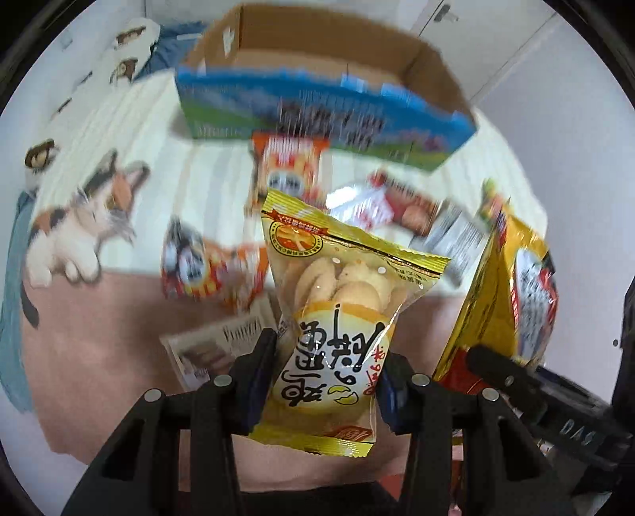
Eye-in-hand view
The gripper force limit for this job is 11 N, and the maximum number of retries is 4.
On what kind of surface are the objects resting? They are resting on a soft fabric surface with striped and cartoon cat patterns.
How far away from the viewer does the yellow biscuit packet at pixel (337, 310) sit? Report lengths in mm. A rough figure will do. Digits only. 86
What's the camera depth reading for point (284, 456)? Report lengths in mm. A rough figure will do. Digits only. 231
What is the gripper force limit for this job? 11 N
Please determine how far apart the yellow biscuit packet at pixel (337, 310) and point (332, 406) are. Report lengths in mm. A rough figure will do. Digits only. 40
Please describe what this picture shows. A black gripper is positioned around a yellow and clear snack packet, with several other packaged items and an open cardboard box behind it on patterned fabric.
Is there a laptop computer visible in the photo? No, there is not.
